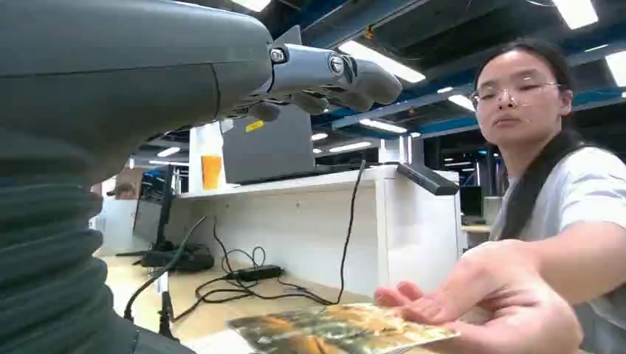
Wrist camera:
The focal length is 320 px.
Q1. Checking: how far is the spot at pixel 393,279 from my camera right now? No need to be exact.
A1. The range from the camera to the spot at pixel 393,279 is 40 centimeters.

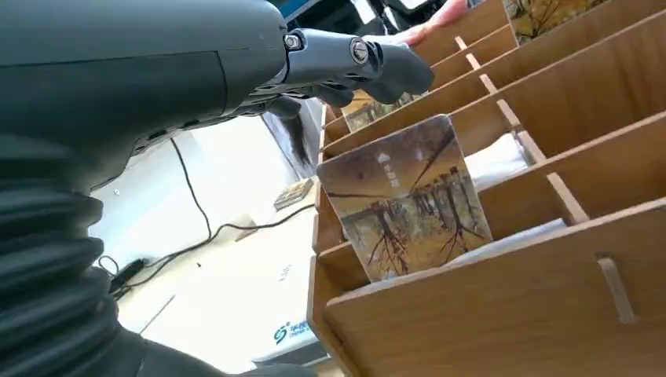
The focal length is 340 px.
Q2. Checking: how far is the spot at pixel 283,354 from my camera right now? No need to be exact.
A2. The range from the camera to the spot at pixel 283,354 is 19 centimeters.

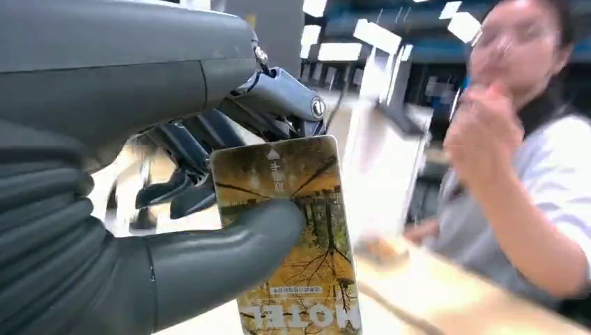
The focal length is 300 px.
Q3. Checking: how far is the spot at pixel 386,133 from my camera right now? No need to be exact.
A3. The range from the camera to the spot at pixel 386,133 is 43 centimeters.

